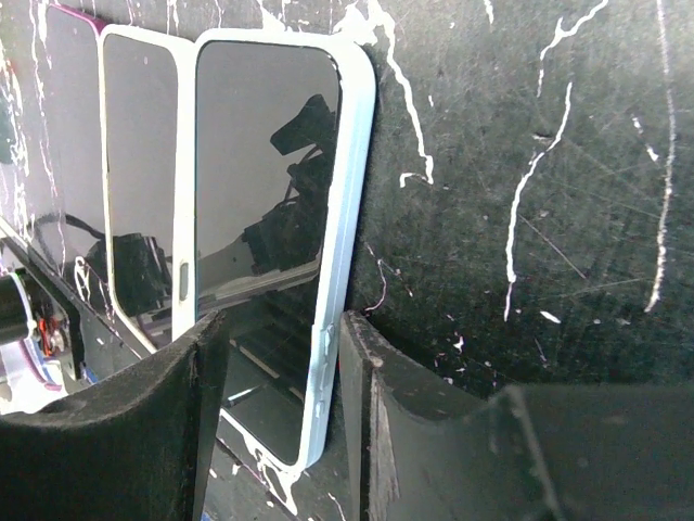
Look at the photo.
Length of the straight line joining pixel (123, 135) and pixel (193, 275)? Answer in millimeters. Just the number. 78
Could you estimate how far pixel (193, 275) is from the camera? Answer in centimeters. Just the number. 19.3
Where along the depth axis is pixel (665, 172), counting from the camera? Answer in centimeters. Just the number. 9.2
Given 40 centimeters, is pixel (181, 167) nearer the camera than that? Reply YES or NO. YES
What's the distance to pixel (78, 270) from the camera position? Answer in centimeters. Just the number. 32.5
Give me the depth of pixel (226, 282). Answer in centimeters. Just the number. 17.8
